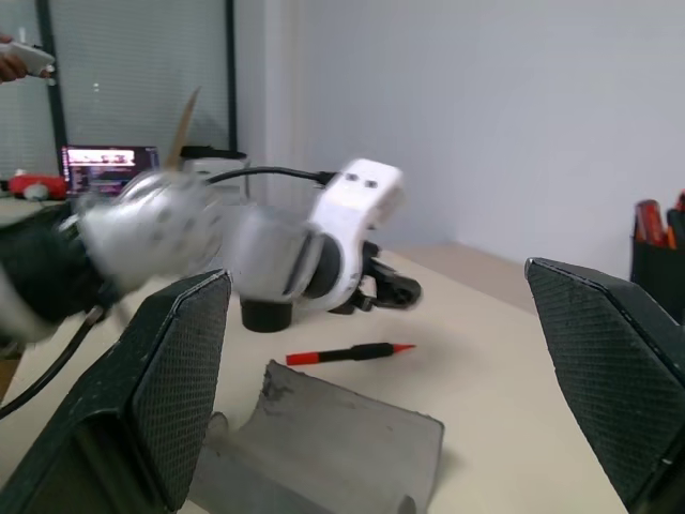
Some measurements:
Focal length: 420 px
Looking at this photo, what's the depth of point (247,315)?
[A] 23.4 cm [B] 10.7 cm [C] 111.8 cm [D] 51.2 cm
[D] 51.2 cm
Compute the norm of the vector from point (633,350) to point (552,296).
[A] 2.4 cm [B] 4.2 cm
[A] 2.4 cm
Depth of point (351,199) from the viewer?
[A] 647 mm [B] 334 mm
[B] 334 mm
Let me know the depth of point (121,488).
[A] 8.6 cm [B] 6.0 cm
[B] 6.0 cm
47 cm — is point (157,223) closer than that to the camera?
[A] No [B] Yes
[B] Yes
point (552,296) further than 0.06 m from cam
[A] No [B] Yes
[B] Yes
